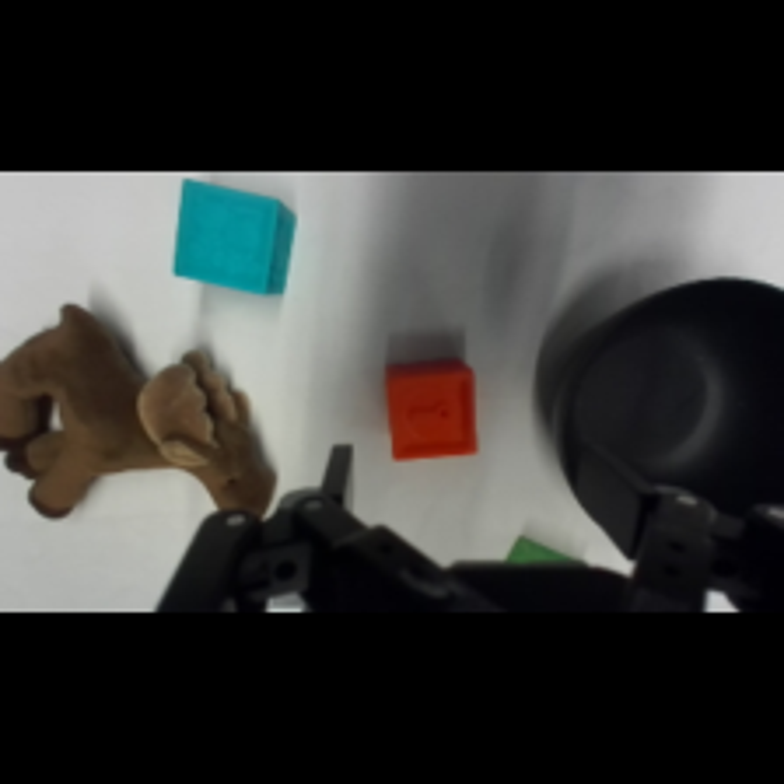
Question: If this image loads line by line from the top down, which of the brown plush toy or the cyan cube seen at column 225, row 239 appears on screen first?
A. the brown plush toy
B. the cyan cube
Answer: B.

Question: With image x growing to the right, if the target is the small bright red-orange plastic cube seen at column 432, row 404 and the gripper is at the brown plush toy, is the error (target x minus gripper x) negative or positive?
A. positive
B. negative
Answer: A.

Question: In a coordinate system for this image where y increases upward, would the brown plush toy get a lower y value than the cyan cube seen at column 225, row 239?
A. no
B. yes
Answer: B.

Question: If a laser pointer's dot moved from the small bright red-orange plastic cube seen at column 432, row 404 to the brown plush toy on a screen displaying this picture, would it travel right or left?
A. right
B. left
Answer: B.

